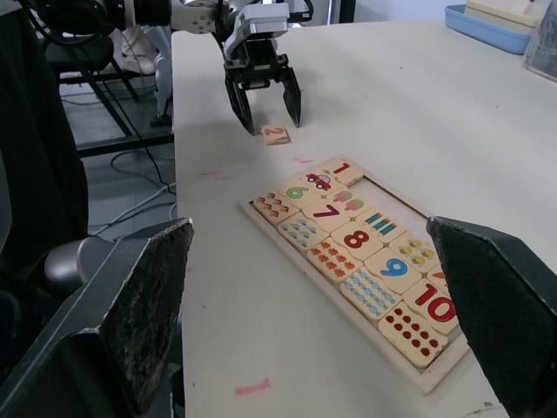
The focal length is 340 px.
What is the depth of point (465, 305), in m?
0.083
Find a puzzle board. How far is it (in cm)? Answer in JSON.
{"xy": [357, 237], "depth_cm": 26.7}
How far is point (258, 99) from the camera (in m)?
0.464
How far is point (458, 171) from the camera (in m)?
0.338
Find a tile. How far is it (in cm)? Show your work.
Pixel: (385, 265)
Opposite edges: (373, 255), (411, 286)
Size in pixels = √((411 - 373)² + (286 - 255)²) = 49 px
True size ≈ 3.4 cm
Depth = focal length × true size / size in pixels = 340 × 3.4 / 49 = 23.6 cm
